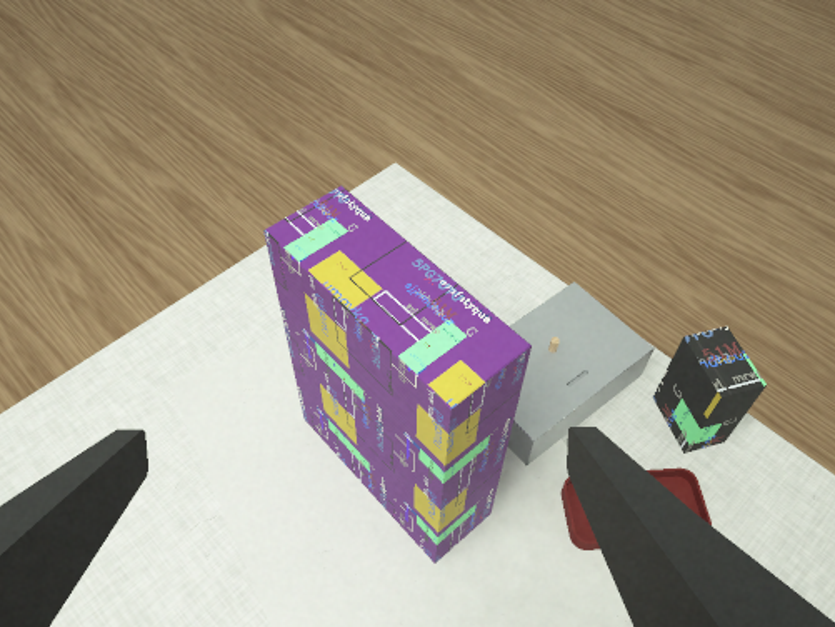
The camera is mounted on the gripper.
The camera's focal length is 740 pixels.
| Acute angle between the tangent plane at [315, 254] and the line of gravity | 90° |
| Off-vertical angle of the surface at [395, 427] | 0° |
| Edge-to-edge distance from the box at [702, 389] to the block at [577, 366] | 2.1 centimeters |
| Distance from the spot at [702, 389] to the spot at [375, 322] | 30.1 centimeters |
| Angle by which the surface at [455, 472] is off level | 90° |
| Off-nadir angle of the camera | 37° |
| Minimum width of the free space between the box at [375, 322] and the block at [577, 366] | 5.2 centimeters |
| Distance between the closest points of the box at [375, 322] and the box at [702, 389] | 17.6 centimeters |
